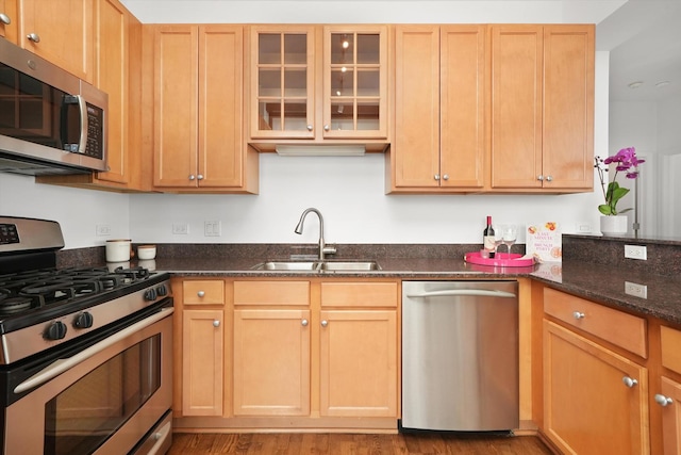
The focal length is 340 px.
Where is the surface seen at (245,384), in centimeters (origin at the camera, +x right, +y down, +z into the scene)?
(-52, 85, 186)

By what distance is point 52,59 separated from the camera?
1.49 m

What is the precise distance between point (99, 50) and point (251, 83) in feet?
2.56

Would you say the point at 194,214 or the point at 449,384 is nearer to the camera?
the point at 449,384

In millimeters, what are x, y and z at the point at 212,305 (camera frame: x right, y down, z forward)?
(-696, 422, 1871)

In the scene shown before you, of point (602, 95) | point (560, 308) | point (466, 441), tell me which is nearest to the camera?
point (560, 308)

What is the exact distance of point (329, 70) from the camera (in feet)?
6.98

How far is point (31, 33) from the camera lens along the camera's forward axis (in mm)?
1386

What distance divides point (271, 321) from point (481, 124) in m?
1.72

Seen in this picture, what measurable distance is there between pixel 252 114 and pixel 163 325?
4.28 ft

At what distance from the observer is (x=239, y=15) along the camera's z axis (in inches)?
97.9

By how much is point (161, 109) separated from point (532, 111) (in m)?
2.32

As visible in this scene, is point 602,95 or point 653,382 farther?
point 602,95

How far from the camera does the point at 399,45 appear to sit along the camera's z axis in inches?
84.2

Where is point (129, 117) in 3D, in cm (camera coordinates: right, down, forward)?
(-124, -64, 203)

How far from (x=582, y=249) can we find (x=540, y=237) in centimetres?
27

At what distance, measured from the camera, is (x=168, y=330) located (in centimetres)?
179

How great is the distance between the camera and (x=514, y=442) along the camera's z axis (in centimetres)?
184

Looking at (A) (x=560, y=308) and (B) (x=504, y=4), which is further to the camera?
(B) (x=504, y=4)

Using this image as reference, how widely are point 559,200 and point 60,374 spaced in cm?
291

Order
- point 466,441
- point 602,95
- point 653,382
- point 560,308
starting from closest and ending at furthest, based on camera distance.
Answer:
point 653,382
point 560,308
point 466,441
point 602,95

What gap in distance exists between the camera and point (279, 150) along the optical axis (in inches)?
91.0

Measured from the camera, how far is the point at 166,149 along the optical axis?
84.8 inches
